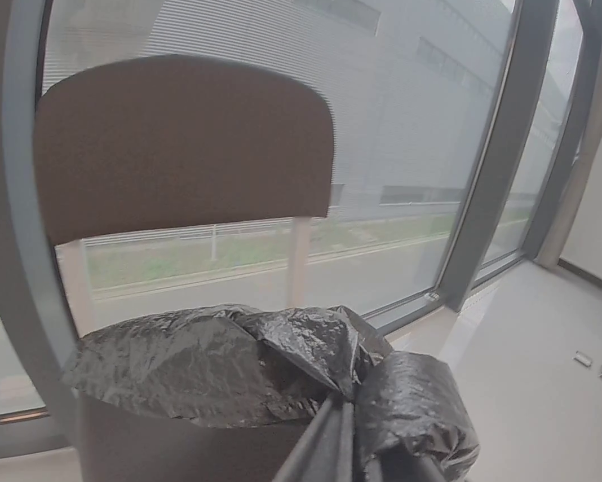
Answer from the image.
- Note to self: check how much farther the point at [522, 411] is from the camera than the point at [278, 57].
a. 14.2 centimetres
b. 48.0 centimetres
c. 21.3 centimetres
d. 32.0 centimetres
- c
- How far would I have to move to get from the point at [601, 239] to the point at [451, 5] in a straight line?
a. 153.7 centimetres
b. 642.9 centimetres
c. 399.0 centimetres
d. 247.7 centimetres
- d
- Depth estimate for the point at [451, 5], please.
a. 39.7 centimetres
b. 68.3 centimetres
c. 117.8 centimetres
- b
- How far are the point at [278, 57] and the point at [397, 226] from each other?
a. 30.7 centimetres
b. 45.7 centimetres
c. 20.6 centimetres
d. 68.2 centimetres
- d
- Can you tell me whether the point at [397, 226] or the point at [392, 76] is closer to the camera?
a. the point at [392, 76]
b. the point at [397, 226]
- a
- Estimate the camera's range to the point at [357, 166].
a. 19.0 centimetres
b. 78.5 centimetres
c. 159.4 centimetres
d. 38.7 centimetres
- b
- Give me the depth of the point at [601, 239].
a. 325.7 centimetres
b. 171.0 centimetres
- b
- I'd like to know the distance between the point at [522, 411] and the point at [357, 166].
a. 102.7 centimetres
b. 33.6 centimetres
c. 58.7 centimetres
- a
